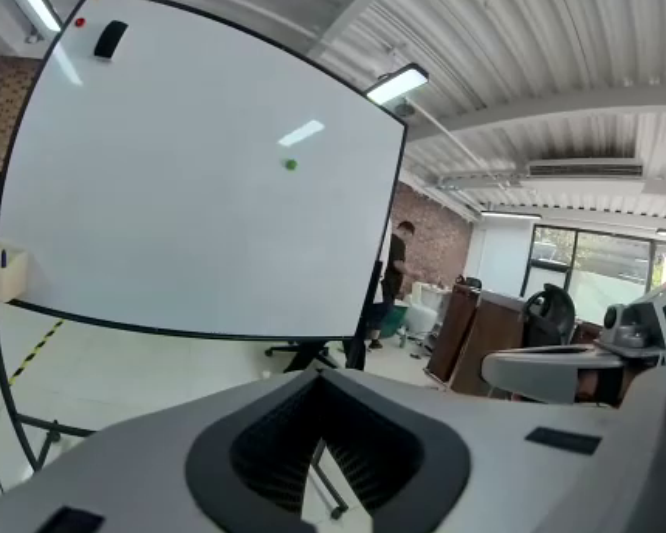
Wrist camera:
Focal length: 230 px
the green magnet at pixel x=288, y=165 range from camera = 2.1 ft.
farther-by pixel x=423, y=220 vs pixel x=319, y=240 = 12.2 ft.
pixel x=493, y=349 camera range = 5.7 ft.
